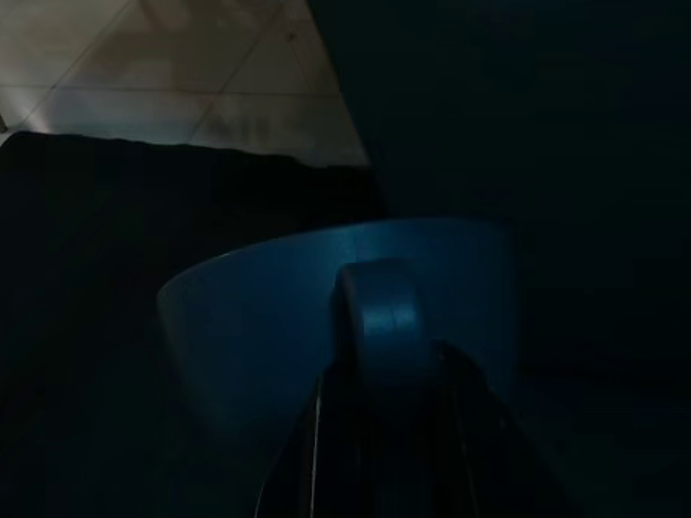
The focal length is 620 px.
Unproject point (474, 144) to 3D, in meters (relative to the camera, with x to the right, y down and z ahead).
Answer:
(0.103, -0.092, 0.492)

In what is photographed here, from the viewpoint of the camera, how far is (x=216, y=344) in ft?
0.424

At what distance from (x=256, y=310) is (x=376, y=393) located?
3.1cm

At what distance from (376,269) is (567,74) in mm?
370

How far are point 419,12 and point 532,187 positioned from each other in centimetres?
18.2

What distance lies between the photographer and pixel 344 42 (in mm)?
433

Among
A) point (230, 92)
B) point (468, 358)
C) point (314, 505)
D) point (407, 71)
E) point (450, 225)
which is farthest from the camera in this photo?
point (230, 92)

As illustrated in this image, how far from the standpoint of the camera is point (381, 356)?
91 mm

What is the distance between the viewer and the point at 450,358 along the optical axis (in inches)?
3.86

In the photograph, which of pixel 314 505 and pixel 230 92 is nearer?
pixel 314 505

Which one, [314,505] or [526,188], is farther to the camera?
[526,188]

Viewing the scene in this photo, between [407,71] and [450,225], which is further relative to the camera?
[407,71]

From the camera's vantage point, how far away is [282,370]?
0.114 meters

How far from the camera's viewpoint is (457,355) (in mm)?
99

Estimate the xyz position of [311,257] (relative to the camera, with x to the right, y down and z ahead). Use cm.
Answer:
(-0.6, 0.0, 10.9)

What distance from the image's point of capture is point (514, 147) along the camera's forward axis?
1.588 ft

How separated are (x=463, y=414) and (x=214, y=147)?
1.141 meters

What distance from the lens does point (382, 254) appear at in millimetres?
111

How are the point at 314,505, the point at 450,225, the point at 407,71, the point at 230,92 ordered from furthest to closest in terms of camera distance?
1. the point at 230,92
2. the point at 407,71
3. the point at 450,225
4. the point at 314,505

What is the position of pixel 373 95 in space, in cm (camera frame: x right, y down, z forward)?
(2.2, -12.5, 47.0)

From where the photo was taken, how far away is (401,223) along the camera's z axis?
4.53 inches

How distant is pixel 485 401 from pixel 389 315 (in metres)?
0.018

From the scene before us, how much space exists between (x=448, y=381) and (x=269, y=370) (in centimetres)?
3.8
